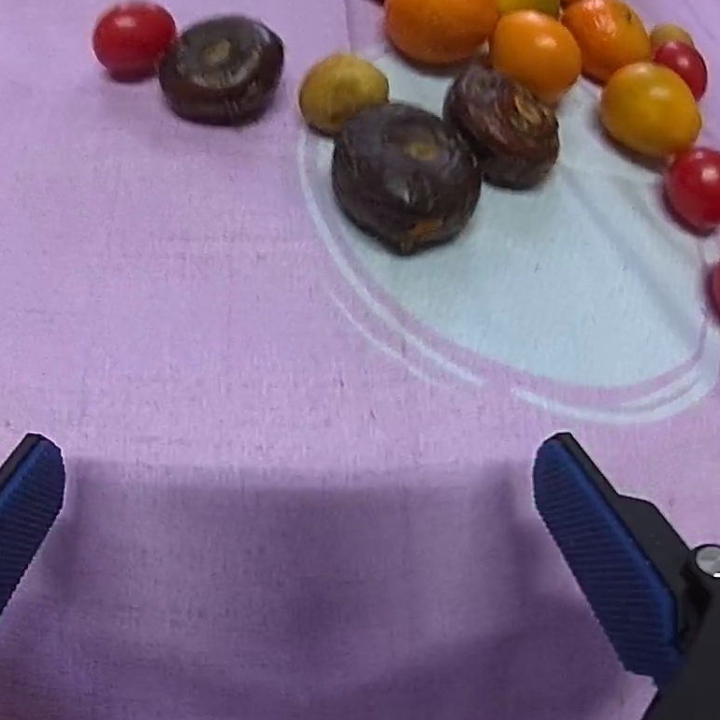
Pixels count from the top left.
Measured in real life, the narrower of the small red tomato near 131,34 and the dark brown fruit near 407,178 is the small red tomato.
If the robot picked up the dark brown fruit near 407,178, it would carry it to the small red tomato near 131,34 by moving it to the left in the frame.
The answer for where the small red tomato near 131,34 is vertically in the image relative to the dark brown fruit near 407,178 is up.
